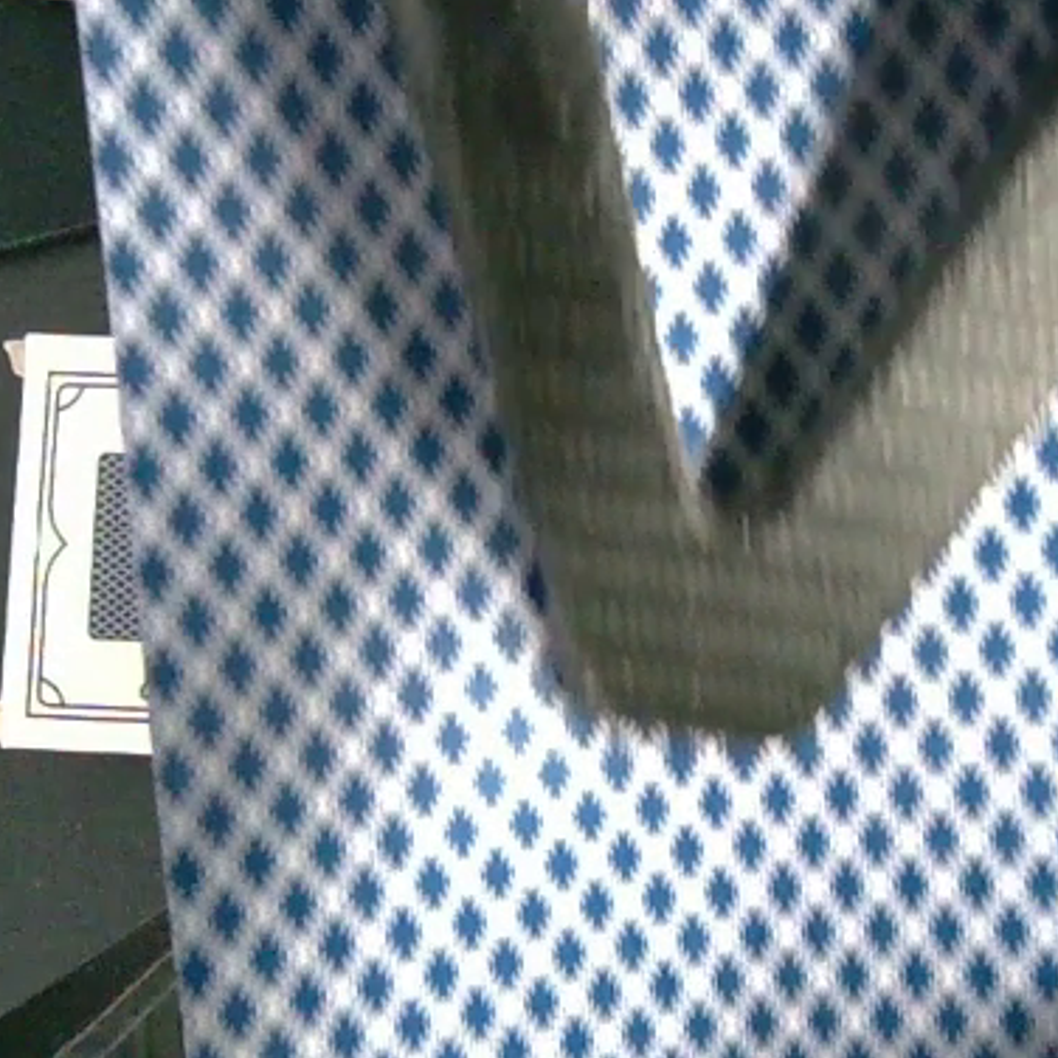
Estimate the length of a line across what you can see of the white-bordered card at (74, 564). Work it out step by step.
Physical size ≈ 6.4 cm
Edges: (66, 752), (85, 336)
Size in pixels = √((85 − 66)² + (752 − 336)²) = 416 px
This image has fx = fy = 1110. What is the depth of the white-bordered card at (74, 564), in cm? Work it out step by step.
Distance from the camera = focal length × physical size / size in pixels = 1110 × 6.4 / 416 = 17.1 cm
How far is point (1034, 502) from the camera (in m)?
0.071
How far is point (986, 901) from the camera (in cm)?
7.2
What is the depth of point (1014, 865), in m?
0.072
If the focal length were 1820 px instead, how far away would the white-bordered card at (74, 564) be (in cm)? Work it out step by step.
Distance from the camera = focal length × physical size / size in pixels = 1820 × 6.4 / 416 = 28.0 cm
